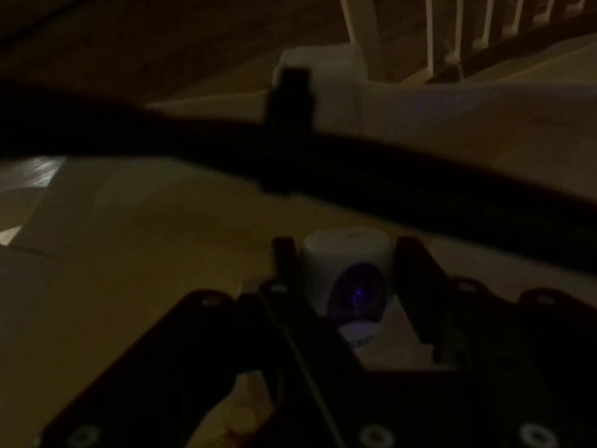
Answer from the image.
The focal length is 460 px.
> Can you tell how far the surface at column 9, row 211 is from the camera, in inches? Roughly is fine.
8 in
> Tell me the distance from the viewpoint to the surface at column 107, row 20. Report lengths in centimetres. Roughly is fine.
206 cm
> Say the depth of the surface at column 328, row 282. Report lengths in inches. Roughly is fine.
6 in
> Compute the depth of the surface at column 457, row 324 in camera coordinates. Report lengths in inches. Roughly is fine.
4 in
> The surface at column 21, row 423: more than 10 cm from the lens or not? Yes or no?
yes
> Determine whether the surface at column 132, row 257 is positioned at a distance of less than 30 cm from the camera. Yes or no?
yes
